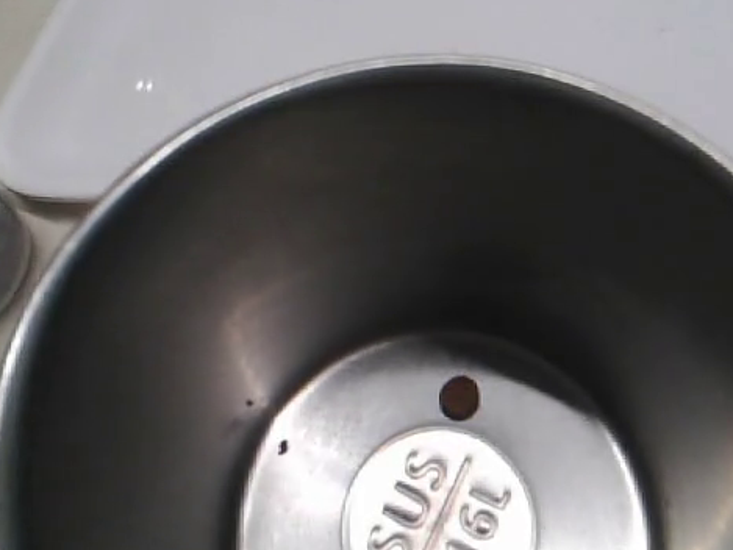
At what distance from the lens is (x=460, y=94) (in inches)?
3.67

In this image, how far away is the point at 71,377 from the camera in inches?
3.50

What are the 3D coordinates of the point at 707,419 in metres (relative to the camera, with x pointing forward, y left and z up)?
(0.096, -0.043, -0.018)

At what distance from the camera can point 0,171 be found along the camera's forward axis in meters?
0.229

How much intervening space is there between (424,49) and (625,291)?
0.154 metres

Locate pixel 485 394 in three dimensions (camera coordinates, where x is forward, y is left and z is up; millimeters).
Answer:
(99, -15, -15)

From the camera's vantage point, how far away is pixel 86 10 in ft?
0.888

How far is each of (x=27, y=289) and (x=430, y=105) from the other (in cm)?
15.8

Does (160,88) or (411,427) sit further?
(160,88)

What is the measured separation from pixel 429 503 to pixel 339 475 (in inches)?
1.11

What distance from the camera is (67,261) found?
0.086 meters

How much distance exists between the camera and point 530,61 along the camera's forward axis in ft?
0.744

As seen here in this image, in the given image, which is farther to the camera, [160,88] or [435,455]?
[160,88]

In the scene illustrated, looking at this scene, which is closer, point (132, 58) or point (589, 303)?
point (589, 303)

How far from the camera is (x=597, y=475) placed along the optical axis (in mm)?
107

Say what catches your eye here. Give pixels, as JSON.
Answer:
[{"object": "single small brown pellet", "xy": [460, 396]}]

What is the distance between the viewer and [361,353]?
12.4 cm

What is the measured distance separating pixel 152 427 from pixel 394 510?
41 mm
